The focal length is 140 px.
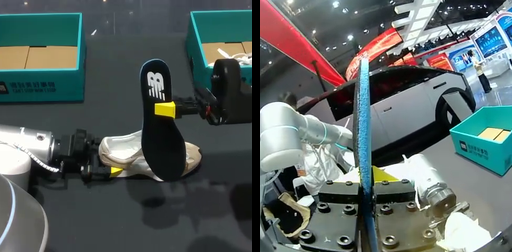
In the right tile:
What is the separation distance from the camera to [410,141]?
2782mm

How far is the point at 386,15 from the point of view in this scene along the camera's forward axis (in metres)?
4.958

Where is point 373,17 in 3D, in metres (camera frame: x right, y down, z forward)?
(-0.380, -4.719, 4.865)

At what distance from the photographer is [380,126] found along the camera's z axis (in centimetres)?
269.8

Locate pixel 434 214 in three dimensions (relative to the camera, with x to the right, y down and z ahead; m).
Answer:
(0.136, 0.235, 0.310)

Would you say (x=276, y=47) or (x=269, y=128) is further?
(x=276, y=47)

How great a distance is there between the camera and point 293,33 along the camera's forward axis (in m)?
3.355

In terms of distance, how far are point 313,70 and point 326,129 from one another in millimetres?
6020

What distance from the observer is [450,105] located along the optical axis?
3.065 ft

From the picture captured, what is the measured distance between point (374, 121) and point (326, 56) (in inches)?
195.44

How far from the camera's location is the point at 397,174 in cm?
45.7

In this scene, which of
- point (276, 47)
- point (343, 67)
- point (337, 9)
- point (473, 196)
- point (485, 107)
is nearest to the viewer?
point (473, 196)

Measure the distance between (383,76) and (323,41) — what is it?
4.352 meters

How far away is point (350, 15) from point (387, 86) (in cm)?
418.5

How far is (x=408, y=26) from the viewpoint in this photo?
18.734ft

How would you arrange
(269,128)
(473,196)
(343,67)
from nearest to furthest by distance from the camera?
1. (269,128)
2. (473,196)
3. (343,67)

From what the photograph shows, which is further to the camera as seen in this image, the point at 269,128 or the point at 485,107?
the point at 485,107

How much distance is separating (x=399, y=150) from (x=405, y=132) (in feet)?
1.244

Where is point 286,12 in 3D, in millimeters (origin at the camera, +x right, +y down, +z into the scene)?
(-3307, -3968, 2778)

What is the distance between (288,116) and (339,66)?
6.786 m

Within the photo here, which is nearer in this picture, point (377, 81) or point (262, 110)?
point (262, 110)

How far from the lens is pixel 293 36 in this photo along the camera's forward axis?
3.465 meters

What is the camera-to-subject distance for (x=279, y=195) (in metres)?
1.438
